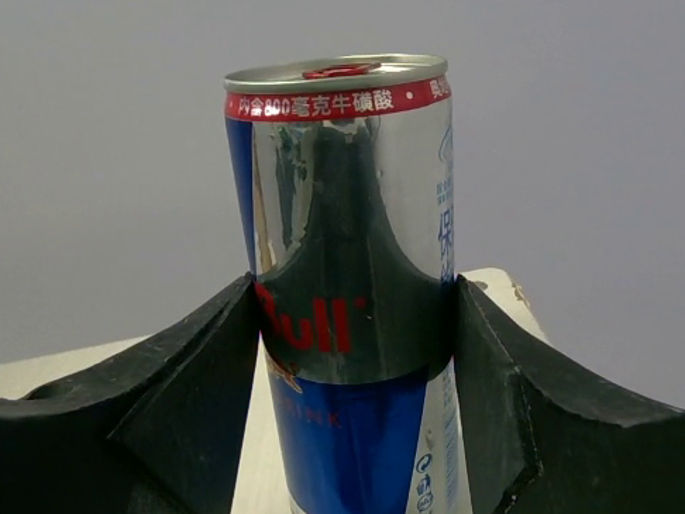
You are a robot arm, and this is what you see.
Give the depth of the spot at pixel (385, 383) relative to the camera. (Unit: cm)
13.0

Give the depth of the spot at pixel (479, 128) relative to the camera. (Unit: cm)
39.7

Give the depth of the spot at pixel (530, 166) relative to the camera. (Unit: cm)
41.0

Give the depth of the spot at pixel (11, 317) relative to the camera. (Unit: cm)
45.6

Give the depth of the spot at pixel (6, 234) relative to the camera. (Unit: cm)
42.7

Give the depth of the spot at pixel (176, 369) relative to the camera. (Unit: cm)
9.1

